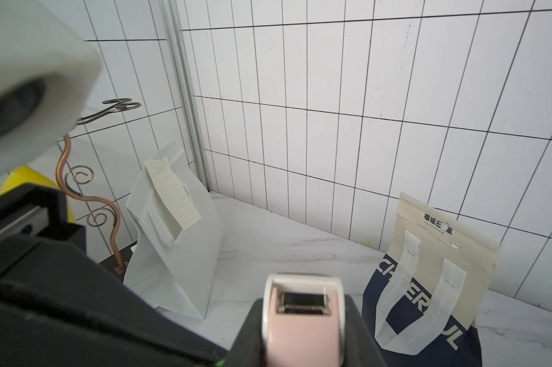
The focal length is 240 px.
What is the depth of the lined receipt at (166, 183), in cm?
41.3
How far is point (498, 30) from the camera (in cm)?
34.6
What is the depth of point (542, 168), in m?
0.38
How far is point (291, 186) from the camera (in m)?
0.65
